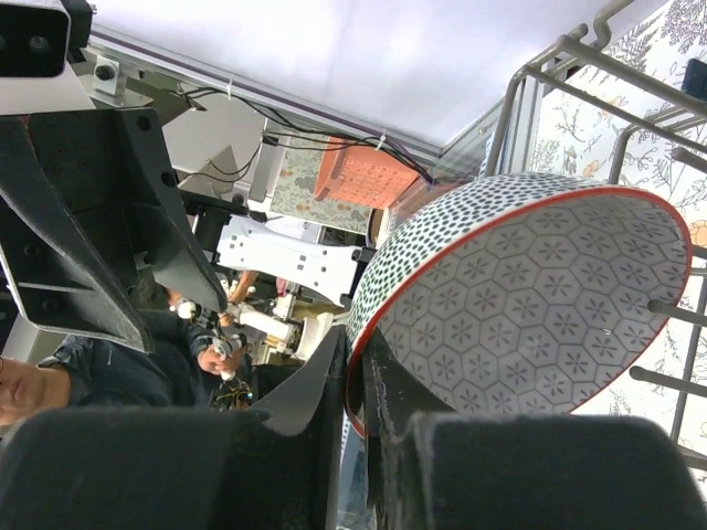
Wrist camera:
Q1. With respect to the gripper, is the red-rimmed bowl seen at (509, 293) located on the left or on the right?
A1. Right

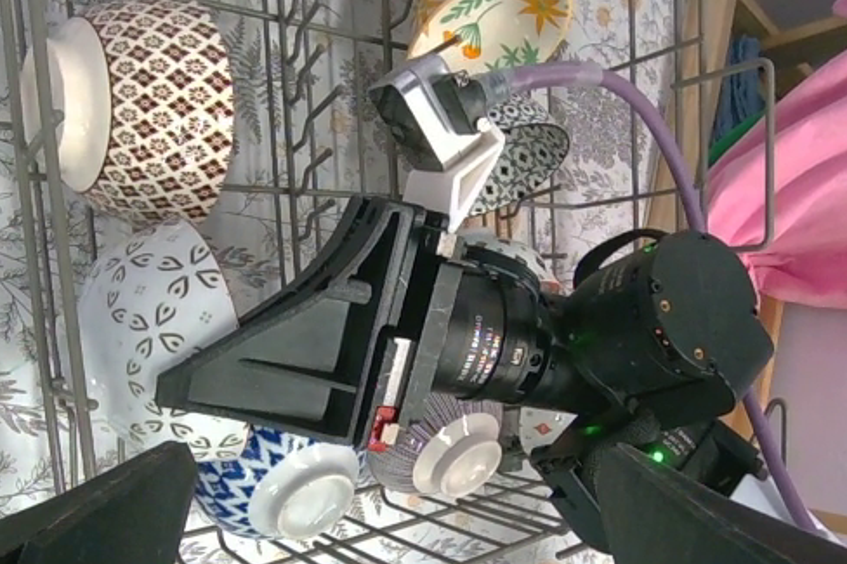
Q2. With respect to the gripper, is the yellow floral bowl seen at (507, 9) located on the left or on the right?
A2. Right

